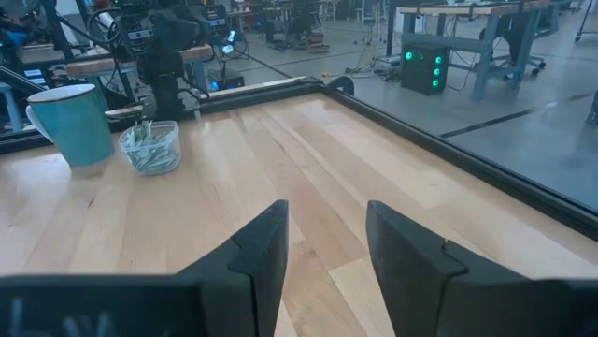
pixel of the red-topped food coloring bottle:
Not visible
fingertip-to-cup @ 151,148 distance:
15.9 in
